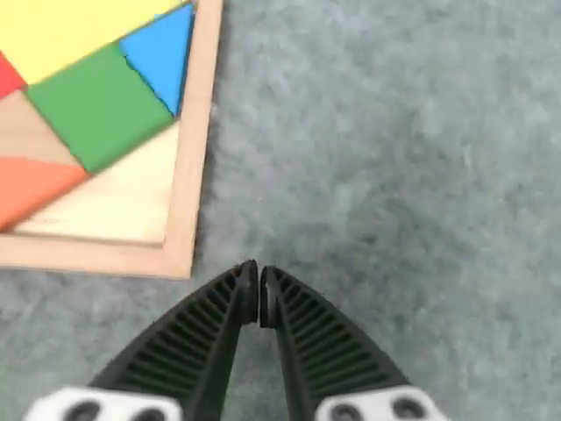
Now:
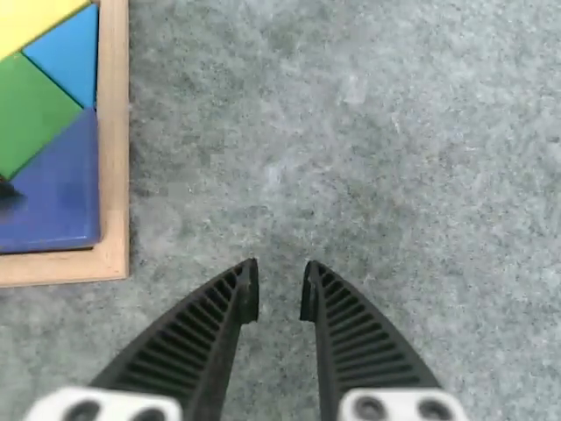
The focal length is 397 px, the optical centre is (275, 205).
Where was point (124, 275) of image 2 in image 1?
[186, 276]
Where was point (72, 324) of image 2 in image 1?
[130, 317]
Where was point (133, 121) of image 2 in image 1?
[213, 123]
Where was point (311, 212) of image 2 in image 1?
[375, 237]
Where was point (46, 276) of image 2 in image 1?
[117, 268]
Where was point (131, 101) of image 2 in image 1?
[213, 103]
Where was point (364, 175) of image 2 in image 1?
[431, 206]
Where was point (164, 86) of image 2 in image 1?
[245, 91]
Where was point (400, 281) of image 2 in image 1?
[456, 318]
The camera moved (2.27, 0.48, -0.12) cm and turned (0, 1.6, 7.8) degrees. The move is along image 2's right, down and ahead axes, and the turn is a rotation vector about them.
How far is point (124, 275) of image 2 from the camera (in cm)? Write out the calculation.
Match in image 1: (186, 276)
Lens distortion: small
Corrected for the turn = (186, 276) rotated by (0, -1.6, -7.8) degrees = (185, 289)
Shift in x = 185 - 124 = 61 px
Pixels from centre = 185 - 275 = -90 px
Depth = (focal length * move right - pixels from centre * move ahead) / shift = (397 * 2.27 - (-90) * (-0.12)) / 61 = (901.19 - 10.8) / 61 = 890.39 / 61 = 14.6 cm
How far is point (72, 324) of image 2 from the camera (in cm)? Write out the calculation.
Match in image 1: (130, 317)
Lens distortion: small
Corrected for the turn = (130, 317) rotated by (0, -1.6, -7.8) degrees = (134, 338)
Shift in x = 134 - 72 = 62 px
Pixels from centre = 134 - 275 = -141 px
Depth = (focal length * move right - pixels from centre * move ahead) / shift = (397 * 2.27 - (-141) * (-0.12)) / 62 = (901.19 - 16.92) / 62 = 884.27 / 62 = 14.3 cm
